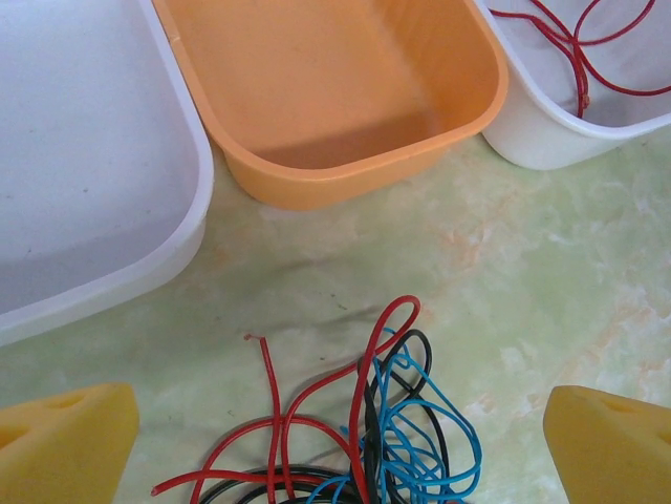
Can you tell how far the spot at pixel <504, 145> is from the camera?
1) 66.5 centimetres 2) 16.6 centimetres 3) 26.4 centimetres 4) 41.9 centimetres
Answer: 3)
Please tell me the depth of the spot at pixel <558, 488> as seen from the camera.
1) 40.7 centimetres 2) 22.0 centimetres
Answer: 2)
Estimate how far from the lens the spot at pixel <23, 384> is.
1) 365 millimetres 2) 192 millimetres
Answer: 2)
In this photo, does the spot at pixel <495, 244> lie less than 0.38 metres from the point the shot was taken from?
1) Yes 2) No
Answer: 1)
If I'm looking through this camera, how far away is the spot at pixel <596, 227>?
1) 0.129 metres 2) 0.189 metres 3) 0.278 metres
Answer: 3)
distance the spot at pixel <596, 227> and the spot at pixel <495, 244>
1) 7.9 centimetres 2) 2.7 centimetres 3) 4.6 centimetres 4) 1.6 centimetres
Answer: 1)
